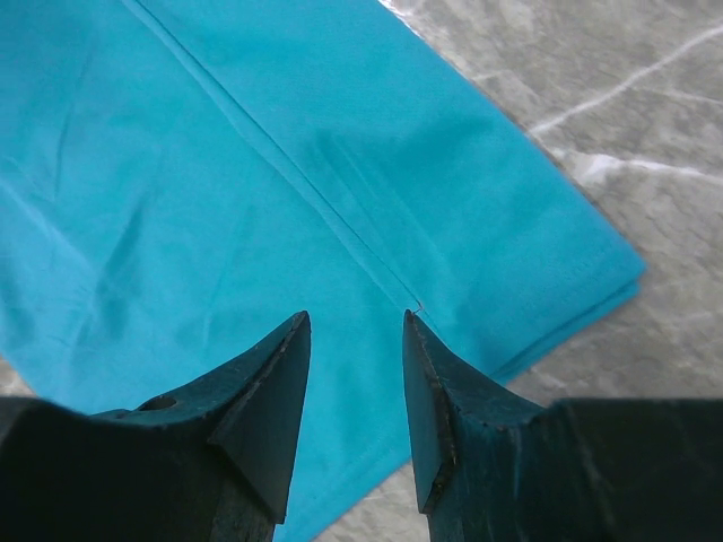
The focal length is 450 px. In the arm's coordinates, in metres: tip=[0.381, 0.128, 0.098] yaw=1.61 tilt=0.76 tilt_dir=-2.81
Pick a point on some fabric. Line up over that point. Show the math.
Fabric: pixel (224, 166)
Going straight down, the gripper lands at: (406, 281)
Gap right in the picture ≈ -0.104 m
Gap up in the picture ≈ 0.060 m
Picture right, in the arm's axes = (cos(yaw), sin(yaw)) = (cos(1.61), sin(1.61)) = (-0.039, 0.999)
Picture up, in the arm's axes = (-sin(yaw), cos(yaw)) = (-0.999, -0.039)
Move = gap right * picture right + gap up * picture up = -0.104 * (-0.039, 0.999) + 0.060 * (-0.999, -0.039) = (-0.056, -0.106) m
New position = tip + move = (0.381, 0.128) + (-0.056, -0.106) = (0.325, 0.022) m
Length of the move = sqrt((-0.056)^2 + (-0.106)^2) = 0.120 m
Lined up already (within 0.02 m)? 0.120 >= 0.02, so no
